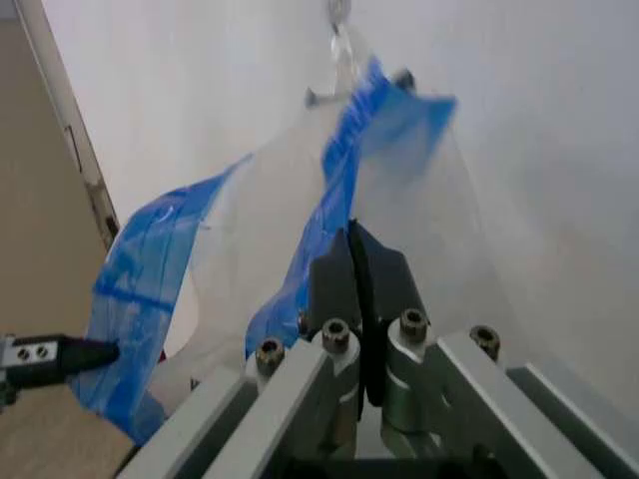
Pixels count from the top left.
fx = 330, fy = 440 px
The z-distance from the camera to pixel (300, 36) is 48.7 centimetres.
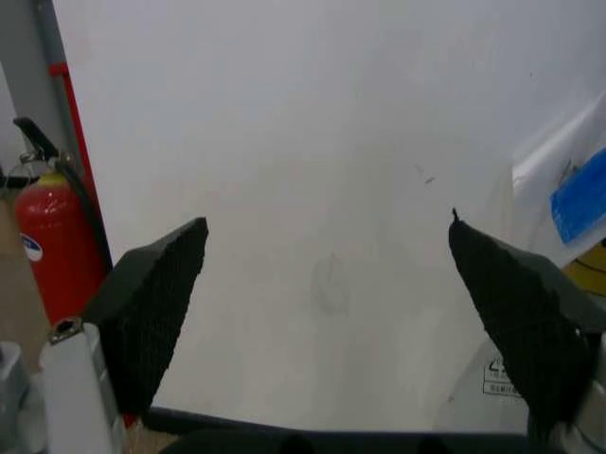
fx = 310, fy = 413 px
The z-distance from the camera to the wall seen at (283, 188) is 48.6 centimetres.
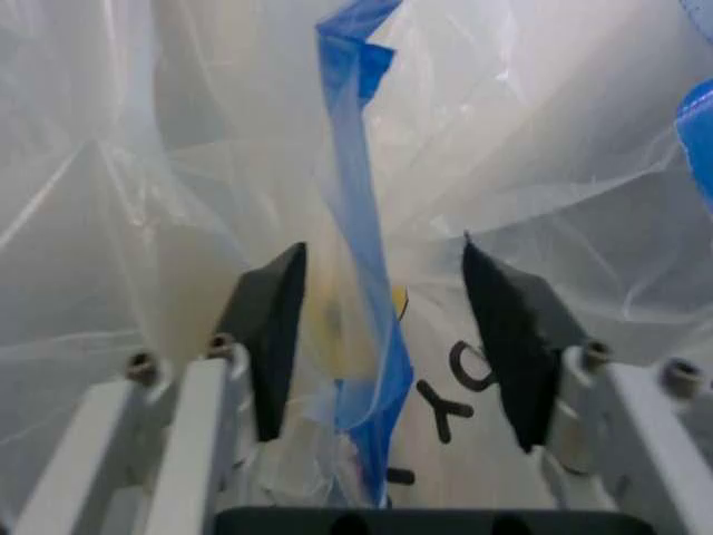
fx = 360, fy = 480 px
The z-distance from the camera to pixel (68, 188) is 26.4 centimetres.
